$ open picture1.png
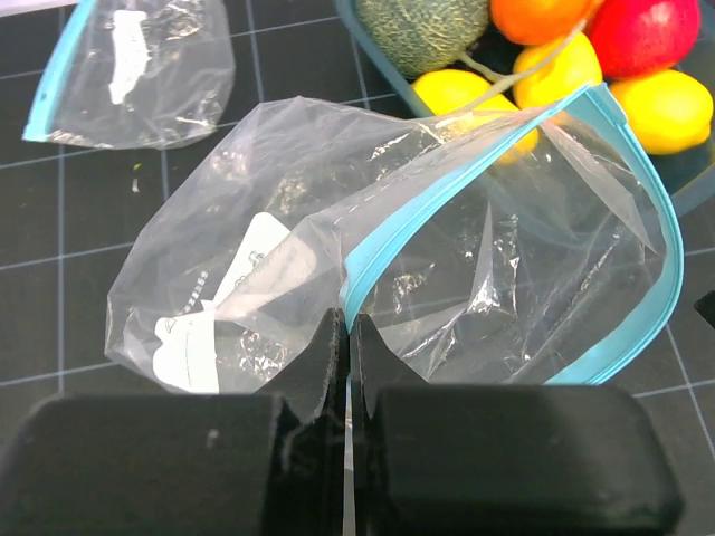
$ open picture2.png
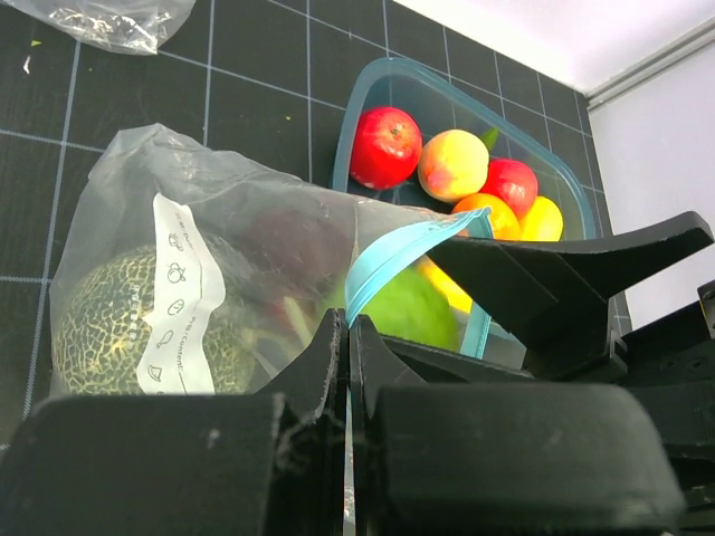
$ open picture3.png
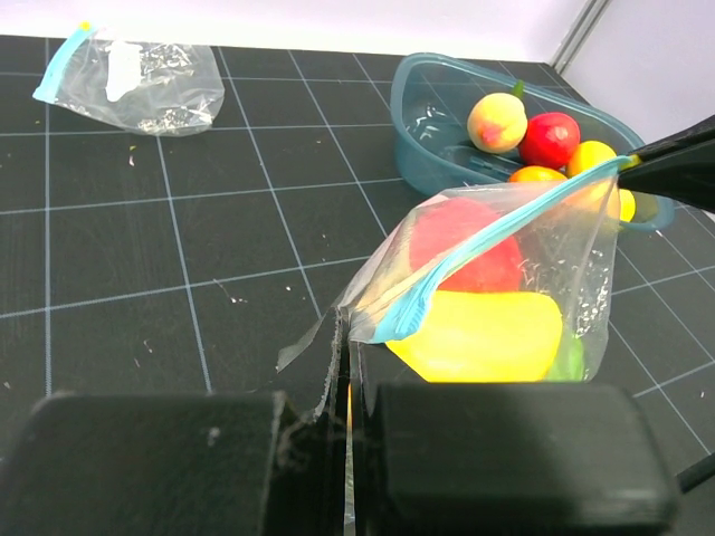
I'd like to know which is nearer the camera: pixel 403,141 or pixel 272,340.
pixel 272,340
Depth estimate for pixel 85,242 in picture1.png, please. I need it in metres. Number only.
0.410
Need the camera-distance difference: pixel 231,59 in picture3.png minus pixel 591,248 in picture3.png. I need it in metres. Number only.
0.355
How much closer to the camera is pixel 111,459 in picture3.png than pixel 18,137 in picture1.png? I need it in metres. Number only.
0.410
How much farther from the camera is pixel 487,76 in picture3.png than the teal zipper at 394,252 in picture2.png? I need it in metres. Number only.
0.474
